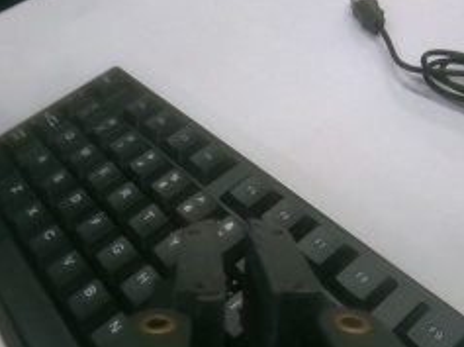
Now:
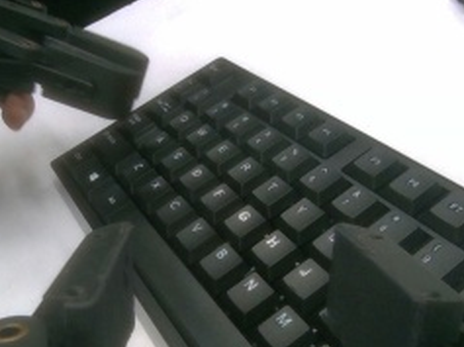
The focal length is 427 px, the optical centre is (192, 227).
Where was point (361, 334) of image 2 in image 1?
on the gripper
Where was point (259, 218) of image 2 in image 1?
[132, 251]
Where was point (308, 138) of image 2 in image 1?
[190, 162]
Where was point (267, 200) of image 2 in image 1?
[142, 231]
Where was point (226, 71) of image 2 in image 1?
[118, 83]
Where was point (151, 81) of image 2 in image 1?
[43, 88]
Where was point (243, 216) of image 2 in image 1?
[116, 249]
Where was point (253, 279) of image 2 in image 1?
[118, 320]
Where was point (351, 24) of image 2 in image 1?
[252, 35]
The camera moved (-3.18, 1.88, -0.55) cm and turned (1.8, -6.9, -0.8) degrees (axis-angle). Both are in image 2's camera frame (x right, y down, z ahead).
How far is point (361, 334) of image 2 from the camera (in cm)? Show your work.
Match in image 1: it moves with the camera, so can't triangulate
Estimated depth ≈ 8.7 cm
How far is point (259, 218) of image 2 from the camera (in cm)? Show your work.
Match in image 1: (132, 251)
Lens distortion: small
Corrected for the turn = (132, 251) rotated by (-1.8, 6.9, 0.8) degrees = (183, 264)
Shift in x = 183 - 259 = -76 px
Pixels from centre = 183 - 192 = -9 px
Depth = (focal length × move right - pixels from centre × move ahead) / shift = (427 × (-3.18) - (-9) × (-0.55)) / (-76) = (-1357.86 - 4.95) / (-76) = -1362.81 / (-76) = 17.9 cm
